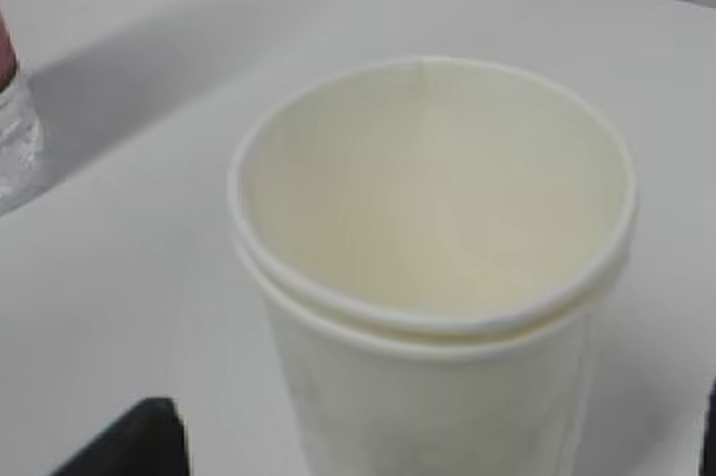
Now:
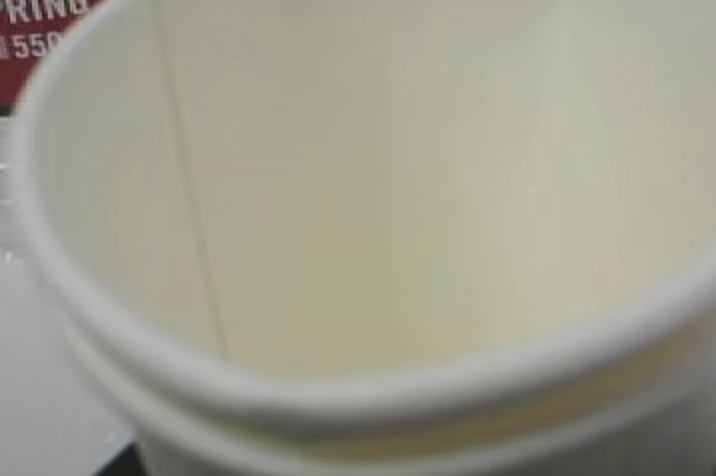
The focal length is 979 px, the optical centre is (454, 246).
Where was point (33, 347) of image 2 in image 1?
out of view
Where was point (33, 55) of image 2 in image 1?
out of view
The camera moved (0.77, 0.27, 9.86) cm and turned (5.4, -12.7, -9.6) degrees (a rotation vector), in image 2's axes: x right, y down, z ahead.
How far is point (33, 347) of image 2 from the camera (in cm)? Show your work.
In image 1: out of view, so can't triangulate
Depth by eye ≈ 19.9 cm
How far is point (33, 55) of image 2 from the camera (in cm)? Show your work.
In image 1: out of view, so can't triangulate
Depth by eye ≈ 19.8 cm
